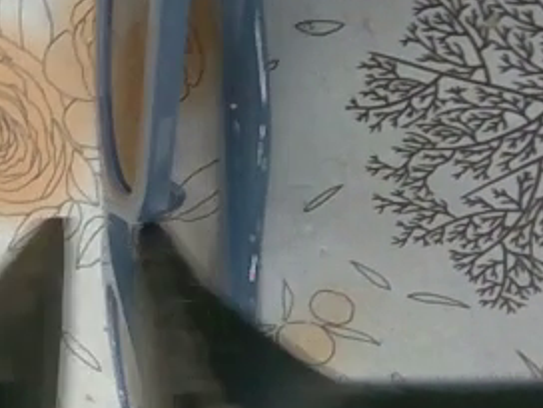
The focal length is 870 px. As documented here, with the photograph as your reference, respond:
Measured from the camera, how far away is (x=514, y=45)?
0.136 metres

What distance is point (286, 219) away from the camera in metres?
0.164

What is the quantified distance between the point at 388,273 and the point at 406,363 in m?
0.019

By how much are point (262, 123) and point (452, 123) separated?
0.102 feet

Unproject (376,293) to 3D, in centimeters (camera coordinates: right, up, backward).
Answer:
(1.8, -1.6, -16.6)

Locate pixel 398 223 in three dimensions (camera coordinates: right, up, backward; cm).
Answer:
(2.1, -0.3, -15.7)

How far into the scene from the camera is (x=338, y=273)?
0.166 m

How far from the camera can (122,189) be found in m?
0.164

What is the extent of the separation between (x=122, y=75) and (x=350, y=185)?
4.5cm

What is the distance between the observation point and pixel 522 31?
135mm

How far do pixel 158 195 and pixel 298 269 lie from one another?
31 mm

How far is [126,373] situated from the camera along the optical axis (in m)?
0.194

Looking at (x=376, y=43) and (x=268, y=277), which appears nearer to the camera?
(x=376, y=43)

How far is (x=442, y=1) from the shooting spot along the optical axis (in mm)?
136

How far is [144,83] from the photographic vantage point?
0.148 metres

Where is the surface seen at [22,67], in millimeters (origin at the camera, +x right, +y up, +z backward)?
(-49, 27, -166)

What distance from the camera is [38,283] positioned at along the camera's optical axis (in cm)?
10.5

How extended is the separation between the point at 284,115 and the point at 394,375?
5.5 cm

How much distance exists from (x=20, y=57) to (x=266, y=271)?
64mm
